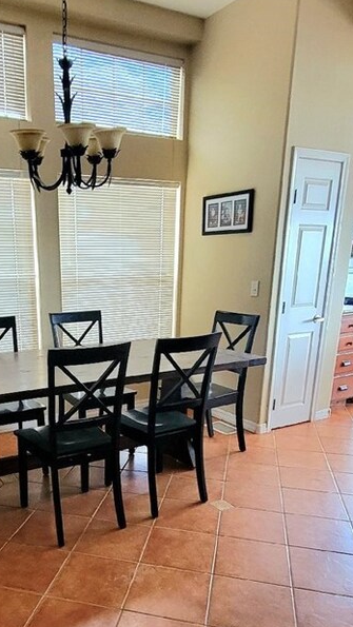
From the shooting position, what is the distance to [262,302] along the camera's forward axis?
159 inches

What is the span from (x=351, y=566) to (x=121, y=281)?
3.03 metres

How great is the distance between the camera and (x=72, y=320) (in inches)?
141

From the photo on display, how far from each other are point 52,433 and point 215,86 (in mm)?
3354

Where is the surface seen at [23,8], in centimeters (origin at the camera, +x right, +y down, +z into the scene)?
(-111, -207, 388)

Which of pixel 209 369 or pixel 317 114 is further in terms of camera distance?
pixel 317 114

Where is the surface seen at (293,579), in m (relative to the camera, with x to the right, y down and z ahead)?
(0.55, 1.23, 2.11)

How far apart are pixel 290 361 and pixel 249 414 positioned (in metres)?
0.54

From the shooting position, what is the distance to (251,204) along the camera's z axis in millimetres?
4114

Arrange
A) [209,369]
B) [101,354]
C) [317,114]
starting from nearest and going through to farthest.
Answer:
[101,354] < [209,369] < [317,114]

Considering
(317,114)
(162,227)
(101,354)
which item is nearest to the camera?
(101,354)

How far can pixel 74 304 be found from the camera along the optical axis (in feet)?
14.0

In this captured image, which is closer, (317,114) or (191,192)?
(317,114)

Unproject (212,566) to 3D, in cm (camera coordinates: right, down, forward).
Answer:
(18, 121, 217)

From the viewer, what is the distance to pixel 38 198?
4000 mm

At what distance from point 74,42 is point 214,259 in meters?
1.95

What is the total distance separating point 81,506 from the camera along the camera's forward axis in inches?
106

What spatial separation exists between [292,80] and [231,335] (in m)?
1.80

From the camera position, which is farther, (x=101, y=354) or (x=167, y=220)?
(x=167, y=220)

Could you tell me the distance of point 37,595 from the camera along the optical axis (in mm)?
1870

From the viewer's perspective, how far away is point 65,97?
278 cm

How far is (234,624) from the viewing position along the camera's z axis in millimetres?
1786

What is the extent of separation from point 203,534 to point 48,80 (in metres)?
3.43
